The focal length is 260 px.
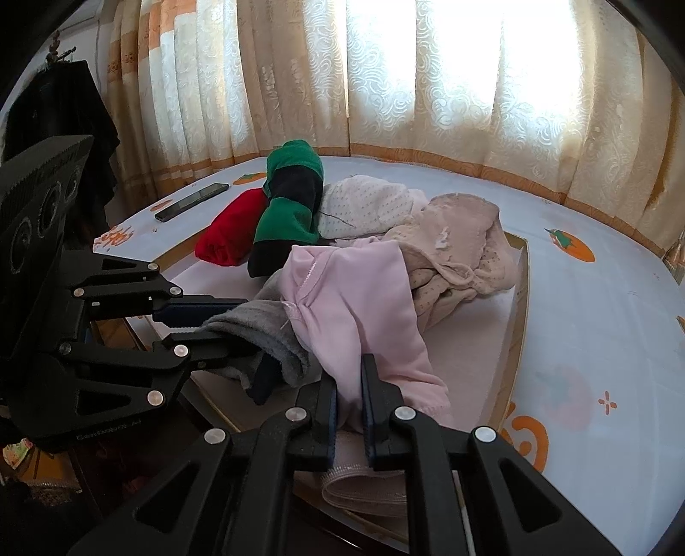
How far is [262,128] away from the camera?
2.150ft

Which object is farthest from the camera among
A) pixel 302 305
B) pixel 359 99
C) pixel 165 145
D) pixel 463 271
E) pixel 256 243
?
pixel 165 145

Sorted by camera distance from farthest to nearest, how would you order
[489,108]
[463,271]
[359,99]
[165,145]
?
1. [165,145]
2. [359,99]
3. [489,108]
4. [463,271]

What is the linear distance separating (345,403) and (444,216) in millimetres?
144

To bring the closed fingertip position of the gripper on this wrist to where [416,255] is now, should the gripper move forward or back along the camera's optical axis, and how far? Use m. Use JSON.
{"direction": "forward", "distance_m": 0.026}

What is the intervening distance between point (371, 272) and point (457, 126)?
50.1 cm

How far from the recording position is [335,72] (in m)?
0.45

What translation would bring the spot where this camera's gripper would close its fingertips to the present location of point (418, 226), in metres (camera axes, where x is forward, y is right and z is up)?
(0.049, 0.050, 0.085)

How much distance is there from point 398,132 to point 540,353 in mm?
544

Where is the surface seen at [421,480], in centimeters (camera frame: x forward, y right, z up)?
(5.1, 1.9, -4.6)

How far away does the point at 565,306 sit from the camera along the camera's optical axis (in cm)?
18.2

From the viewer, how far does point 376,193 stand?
22.3cm

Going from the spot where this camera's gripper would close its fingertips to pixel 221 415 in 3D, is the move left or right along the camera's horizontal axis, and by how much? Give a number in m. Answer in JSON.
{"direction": "left", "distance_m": 0.072}

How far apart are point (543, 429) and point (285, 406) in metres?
0.16

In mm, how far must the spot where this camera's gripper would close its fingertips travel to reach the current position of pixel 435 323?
78

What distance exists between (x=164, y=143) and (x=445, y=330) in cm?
137.1

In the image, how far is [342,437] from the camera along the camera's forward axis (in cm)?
9.8

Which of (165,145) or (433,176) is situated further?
(165,145)

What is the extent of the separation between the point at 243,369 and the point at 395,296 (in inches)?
3.21

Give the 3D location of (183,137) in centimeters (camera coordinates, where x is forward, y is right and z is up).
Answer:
(76.6, -65.8, 63.5)

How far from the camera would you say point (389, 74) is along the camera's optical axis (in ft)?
1.34

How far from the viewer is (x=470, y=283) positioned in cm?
16.1

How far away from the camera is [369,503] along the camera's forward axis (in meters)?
0.09

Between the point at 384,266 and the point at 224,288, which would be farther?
the point at 224,288

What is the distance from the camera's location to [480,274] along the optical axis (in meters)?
0.17

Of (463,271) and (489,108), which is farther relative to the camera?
(489,108)

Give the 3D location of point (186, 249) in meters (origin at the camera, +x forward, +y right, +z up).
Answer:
(0.250, -0.177, 0.050)
